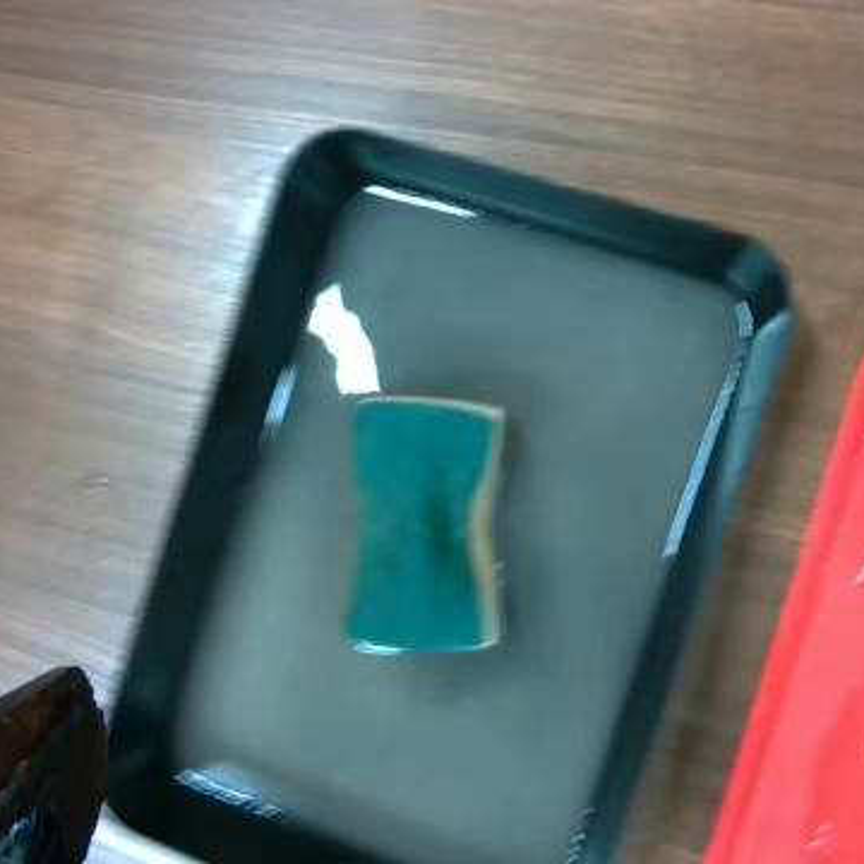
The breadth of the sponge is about 47 millimetres.
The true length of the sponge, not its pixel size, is 89 millimetres.
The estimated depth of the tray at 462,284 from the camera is 310 millimetres.
